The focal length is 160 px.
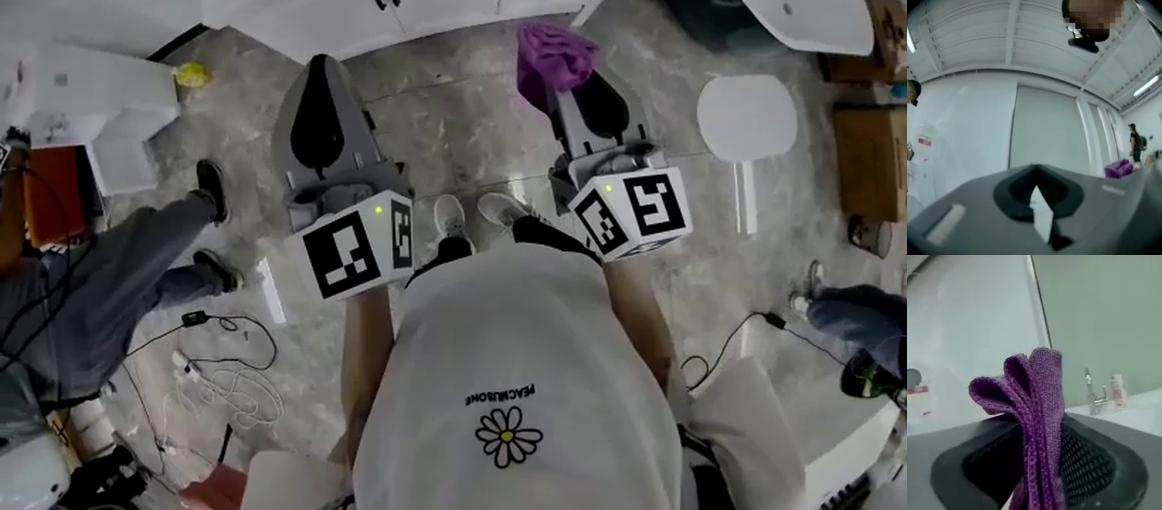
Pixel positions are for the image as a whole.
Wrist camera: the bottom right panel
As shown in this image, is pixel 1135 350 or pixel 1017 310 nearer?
pixel 1135 350

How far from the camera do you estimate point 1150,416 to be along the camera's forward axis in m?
0.637

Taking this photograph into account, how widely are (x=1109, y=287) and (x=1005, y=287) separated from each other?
0.796 meters

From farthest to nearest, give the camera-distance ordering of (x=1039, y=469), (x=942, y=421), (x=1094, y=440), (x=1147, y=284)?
(x=942, y=421), (x=1147, y=284), (x=1039, y=469), (x=1094, y=440)

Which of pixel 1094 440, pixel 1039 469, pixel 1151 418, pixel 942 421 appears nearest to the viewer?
pixel 1094 440

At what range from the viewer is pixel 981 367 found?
4.194 feet

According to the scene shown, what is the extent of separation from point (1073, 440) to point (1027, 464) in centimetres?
3.0

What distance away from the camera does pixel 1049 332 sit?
117.9 centimetres

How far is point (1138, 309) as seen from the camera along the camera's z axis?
35.21 inches

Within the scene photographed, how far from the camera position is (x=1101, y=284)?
3.167ft

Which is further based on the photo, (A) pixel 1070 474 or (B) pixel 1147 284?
(B) pixel 1147 284

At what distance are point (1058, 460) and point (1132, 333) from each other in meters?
1.106

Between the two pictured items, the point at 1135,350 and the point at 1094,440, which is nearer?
the point at 1094,440

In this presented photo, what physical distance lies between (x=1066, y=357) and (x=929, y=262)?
7.209ft

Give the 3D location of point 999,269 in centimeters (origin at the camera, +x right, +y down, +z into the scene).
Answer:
(-31.0, -91.6, 112.3)

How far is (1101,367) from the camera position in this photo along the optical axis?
41.85 inches

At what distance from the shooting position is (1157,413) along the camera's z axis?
2.091 feet

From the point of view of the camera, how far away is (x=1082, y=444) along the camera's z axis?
0.083m

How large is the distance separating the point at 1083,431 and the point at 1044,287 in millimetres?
1307

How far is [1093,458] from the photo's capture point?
75mm

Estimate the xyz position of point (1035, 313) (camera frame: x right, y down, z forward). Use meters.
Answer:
(0.001, -0.472, 1.067)

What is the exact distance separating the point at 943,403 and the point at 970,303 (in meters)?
0.989

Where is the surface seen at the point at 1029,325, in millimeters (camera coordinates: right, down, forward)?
(-36, -382, 1067)
